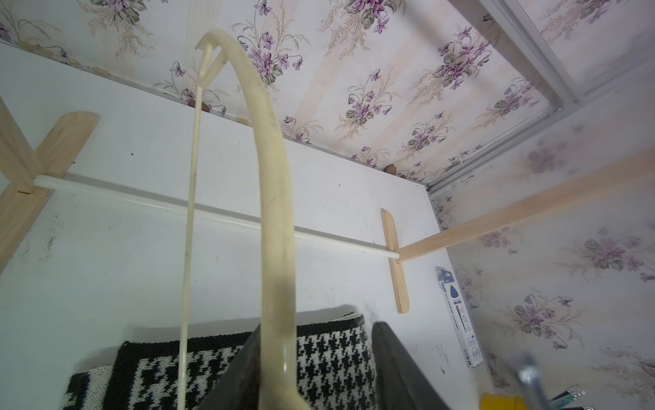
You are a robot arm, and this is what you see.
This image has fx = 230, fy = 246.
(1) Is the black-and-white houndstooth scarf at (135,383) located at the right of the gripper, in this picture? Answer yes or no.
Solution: no
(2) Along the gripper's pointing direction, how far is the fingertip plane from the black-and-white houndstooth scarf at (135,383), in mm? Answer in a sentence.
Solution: In the pointing direction, the distance still to close between the jaws and the black-and-white houndstooth scarf at (135,383) is 68mm.
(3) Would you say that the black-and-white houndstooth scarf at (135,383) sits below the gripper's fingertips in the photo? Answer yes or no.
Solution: Yes.
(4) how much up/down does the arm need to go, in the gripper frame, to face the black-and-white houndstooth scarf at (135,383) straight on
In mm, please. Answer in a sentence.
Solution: Measured in the wrist cam image, the black-and-white houndstooth scarf at (135,383)'s vertical distance from the end effector's aim line is 171mm down.
